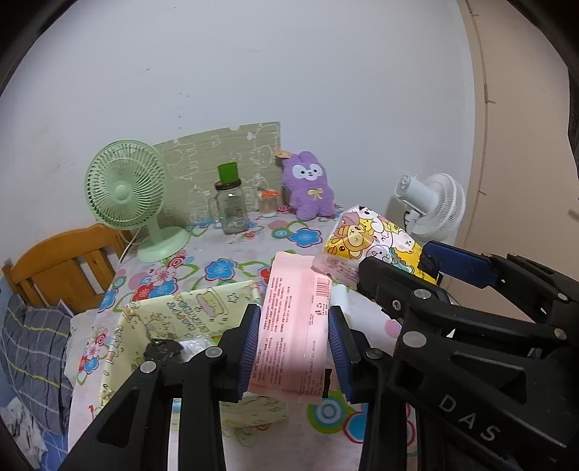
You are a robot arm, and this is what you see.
depth to the pink pack at pixel (293, 326): 116 millimetres
straight-line distance the pink pack at pixel (293, 326) to the yellow fabric bin at pixel (188, 312): 208 millimetres
real distance pixel (110, 268) to pixel (111, 175): 470 millimetres
pixel (207, 138) distance from pixel (317, 286): 620 millimetres
viewer distance to the yellow fabric bin at pixel (188, 312): 267 millimetres
pixel (317, 286) camera depth: 129 millimetres
